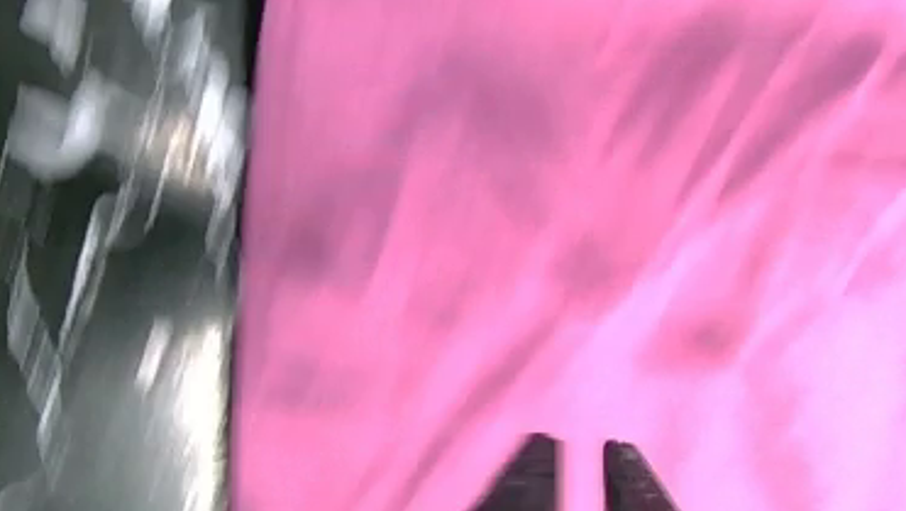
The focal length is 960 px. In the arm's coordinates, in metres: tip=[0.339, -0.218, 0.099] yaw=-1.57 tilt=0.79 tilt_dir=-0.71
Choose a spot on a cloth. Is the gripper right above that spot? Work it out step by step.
Cloth: at (731, 140)
Spot straight below the gripper: (375, 318)
Error right in the picture ~ 0.105 m
Error up in the picture ~ 0.036 m
Picture right, in the arm's axes = (cos(yaw), sin(yaw)) = (cos(-1.57), sin(-1.57)) = (0.001, -1.000)
Picture up, in the arm's axes = (-sin(yaw), cos(yaw)) = (1.000, 0.001)
Move = error right * picture right + error up * picture up = 0.105 * (0.001, -1.000) + 0.036 * (1.000, 0.001) = (0.036, -0.105) m
Goal = tip + move = (0.339, -0.218) + (0.036, -0.105) = (0.375, -0.323) m
Length of the move = sqrt(0.036**2 + (-0.105)**2) = 0.111 m
Lined up (within 0.02 m)? 0.111 >= 0.02, so no
